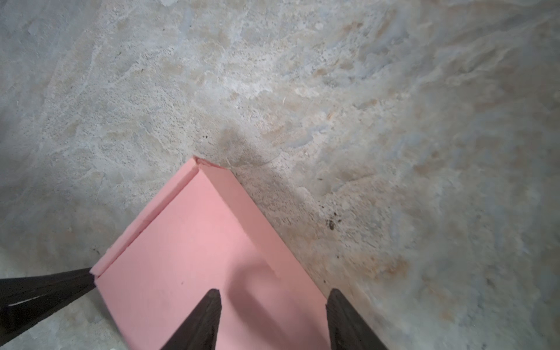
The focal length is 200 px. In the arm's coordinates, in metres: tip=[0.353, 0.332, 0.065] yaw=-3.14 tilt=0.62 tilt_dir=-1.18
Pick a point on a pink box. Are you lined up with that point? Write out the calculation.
Pink box: at (201, 241)
Spot straight below the gripper: (269, 298)
Offset right in the picture ~ -0.038 m
Offset up in the picture ~ 0.024 m
Picture right, in the arm's axes = (cos(yaw), sin(yaw)) = (cos(-3.14), sin(-3.14)) = (-1.000, -0.002)
Picture up, in the arm's axes = (-sin(yaw), cos(yaw)) = (0.002, -1.000)
Move = offset right * picture right + offset up * picture up = -0.038 * (-1.000, -0.002) + 0.024 * (0.002, -1.000) = (0.038, -0.024) m
Goal = tip + move = (0.353, 0.332) + (0.038, -0.024) = (0.391, 0.308) m
Length of the move = sqrt(0.038**2 + (-0.024)**2) = 0.045 m
Lined up (within 0.02 m)? 0.045 >= 0.02, so no
